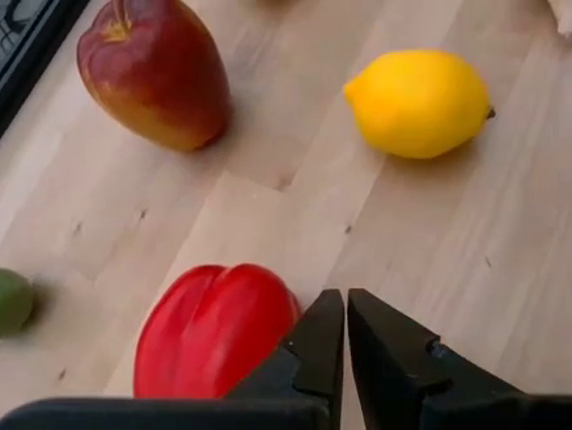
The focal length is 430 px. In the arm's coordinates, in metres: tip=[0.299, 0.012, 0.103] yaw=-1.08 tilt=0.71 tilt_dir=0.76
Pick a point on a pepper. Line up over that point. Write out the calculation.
Pepper: pixel (207, 332)
Going straight down, the gripper lands at: (374, 351)
Gap right in the picture: about -0.062 m
Gap up in the picture: about 0.003 m
Picture right, in the arm's axes = (cos(yaw), sin(yaw)) = (cos(-1.08), sin(-1.08)) = (0.471, -0.882)
Picture up, in the arm's axes = (-sin(yaw), cos(yaw)) = (0.882, 0.471)
Move = gap right * picture right + gap up * picture up = -0.062 * (0.471, -0.882) + 0.003 * (0.882, 0.471) = (-0.027, 0.056) m
Target = tip + move = (0.299, 0.012) + (-0.027, 0.056) = (0.272, 0.068) m
Distance to move = sqrt((-0.027)^2 + 0.056^2) = 0.062 m
Lined up before the move (within 0.02 m)? 0.062 >= 0.02, so no
